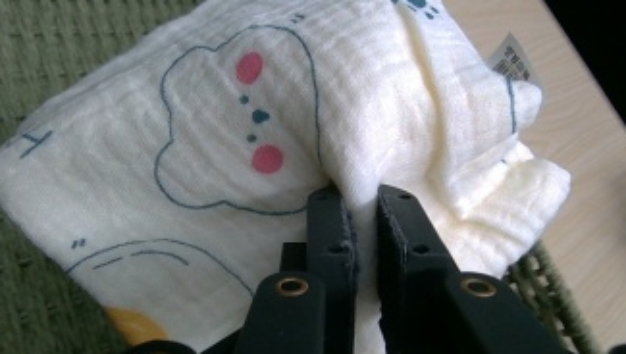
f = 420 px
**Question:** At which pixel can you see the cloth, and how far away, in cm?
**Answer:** 232,147, 11.4cm

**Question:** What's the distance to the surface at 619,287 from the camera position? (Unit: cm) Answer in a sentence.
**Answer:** Relative to the camera, the surface at 619,287 sits at a depth of 41.8cm.

